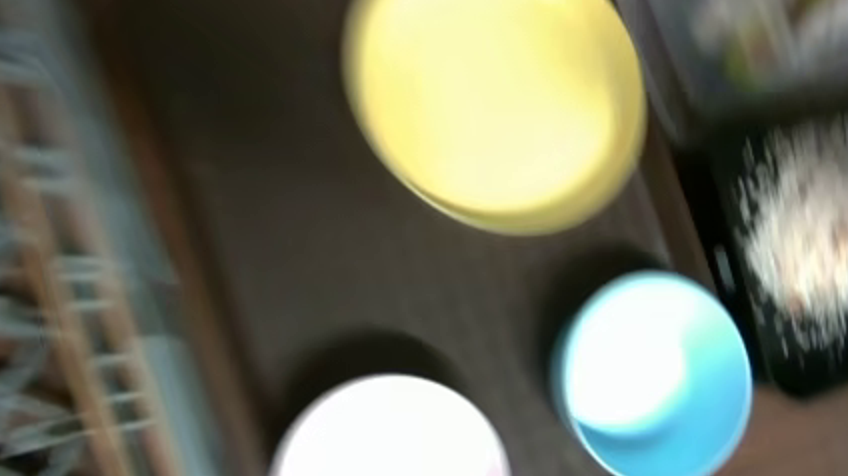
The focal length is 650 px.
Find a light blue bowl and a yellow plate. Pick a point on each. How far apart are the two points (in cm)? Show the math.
Light blue bowl: pixel (665, 451), depth ~ 39.5 cm
Yellow plate: pixel (491, 65), depth ~ 40.6 cm
Difference in the image plane ~ 26.2 cm
Depth difference = 40.6 - 39.5 = 1.1 cm
Straight-line distance = sqrt(difference in the image plane**2 + depth difference**2) = sqrt(26.2**2 + 1.1**2) = 26.2 cm
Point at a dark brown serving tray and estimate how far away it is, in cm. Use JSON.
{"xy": [367, 287], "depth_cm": 38.0}
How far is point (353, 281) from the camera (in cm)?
37.8
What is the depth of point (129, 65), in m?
0.357
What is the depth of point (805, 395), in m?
0.433
